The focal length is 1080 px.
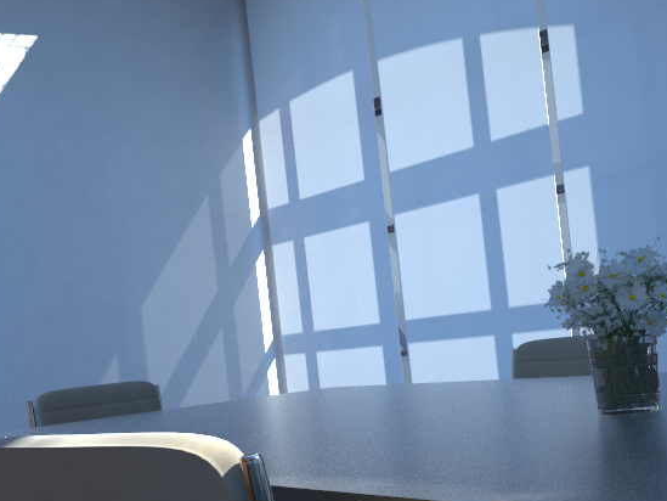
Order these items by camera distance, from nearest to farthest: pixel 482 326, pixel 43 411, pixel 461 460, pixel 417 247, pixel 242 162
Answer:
1. pixel 461 460
2. pixel 43 411
3. pixel 482 326
4. pixel 417 247
5. pixel 242 162

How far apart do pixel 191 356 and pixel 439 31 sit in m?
2.60

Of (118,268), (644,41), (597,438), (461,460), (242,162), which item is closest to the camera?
(461,460)

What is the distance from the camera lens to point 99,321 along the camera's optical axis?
6683mm

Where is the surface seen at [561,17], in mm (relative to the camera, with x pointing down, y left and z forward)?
(-1103, -1079, 5422)

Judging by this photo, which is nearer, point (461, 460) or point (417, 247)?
point (461, 460)

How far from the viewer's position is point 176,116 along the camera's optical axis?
7.24m

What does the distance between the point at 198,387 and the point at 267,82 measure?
6.93ft

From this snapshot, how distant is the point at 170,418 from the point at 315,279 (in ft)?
12.6

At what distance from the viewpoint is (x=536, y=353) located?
382 cm

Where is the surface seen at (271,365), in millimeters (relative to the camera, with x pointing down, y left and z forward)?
(794, 428, 7425)

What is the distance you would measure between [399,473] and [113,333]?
5499mm

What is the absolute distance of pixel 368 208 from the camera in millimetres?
6605

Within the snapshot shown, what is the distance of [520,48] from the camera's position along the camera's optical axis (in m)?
5.63

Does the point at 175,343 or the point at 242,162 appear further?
the point at 242,162

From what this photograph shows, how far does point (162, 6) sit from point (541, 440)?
610 centimetres

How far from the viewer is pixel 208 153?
7348 mm

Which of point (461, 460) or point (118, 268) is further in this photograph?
point (118, 268)

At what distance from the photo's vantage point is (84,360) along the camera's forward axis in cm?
659

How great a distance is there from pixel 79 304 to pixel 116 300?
10.0 inches

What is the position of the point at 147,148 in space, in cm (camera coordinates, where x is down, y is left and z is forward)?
(-67, 122, 707)

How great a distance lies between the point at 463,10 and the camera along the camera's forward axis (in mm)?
5936

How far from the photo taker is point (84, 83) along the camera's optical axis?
22.5 ft
